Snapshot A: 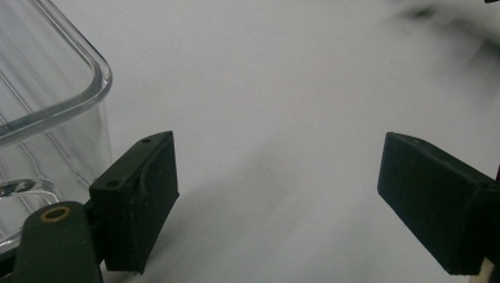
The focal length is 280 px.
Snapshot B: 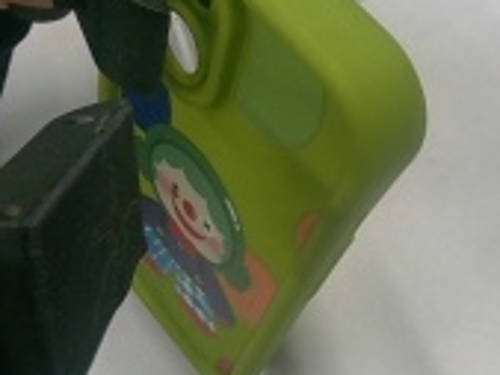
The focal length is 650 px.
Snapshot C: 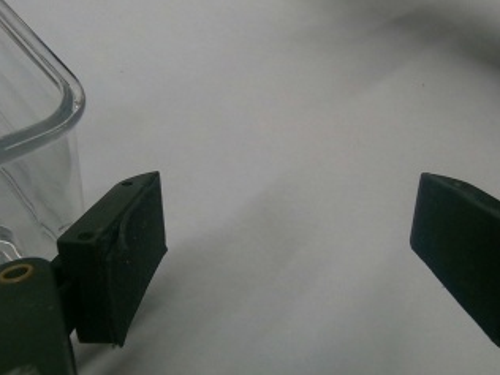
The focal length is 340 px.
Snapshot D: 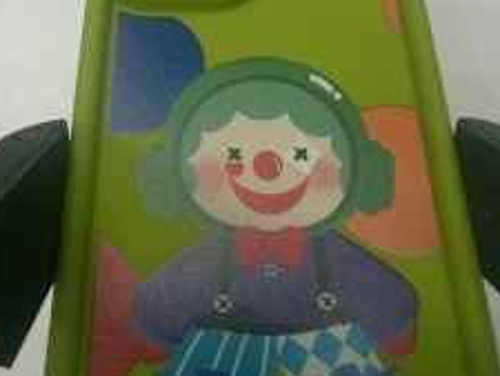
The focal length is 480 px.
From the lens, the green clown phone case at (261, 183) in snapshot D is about 8.5 centimeters away.
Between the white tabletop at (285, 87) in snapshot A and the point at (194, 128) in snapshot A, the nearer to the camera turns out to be the point at (194, 128) in snapshot A.
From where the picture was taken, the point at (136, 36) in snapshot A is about 17.3 centimeters away.
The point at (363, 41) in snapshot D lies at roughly 9.5 centimeters from the camera.
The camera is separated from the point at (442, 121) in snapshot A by 22.3 centimeters.
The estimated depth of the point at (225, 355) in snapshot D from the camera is 7.7 centimeters.
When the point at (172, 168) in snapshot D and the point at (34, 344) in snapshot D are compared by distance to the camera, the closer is the point at (172, 168) in snapshot D.
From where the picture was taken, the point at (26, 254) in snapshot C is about 11.0 centimeters away.
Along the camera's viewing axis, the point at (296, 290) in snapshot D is 8.0 centimeters out.
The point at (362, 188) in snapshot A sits 16.4 centimeters from the camera.
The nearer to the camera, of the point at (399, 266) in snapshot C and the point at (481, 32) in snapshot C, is the point at (399, 266) in snapshot C.
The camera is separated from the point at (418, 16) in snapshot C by 30.5 centimeters.
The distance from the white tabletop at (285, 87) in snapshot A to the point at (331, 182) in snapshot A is 7.1 centimeters.
